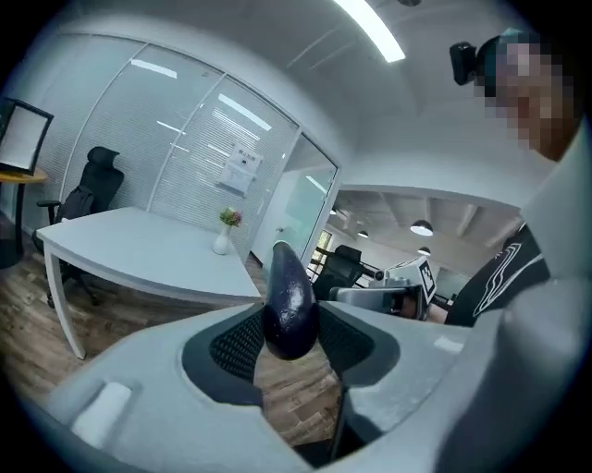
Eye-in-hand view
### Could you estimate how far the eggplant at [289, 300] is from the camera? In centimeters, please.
about 9.8 centimeters

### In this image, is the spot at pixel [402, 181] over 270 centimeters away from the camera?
no

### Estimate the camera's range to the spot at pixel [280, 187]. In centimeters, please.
about 273.0 centimeters

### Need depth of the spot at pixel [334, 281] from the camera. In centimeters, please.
about 164.9 centimeters

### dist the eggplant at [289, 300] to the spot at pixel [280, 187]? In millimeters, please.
about 2829 millimeters

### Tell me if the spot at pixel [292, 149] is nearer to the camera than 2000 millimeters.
yes

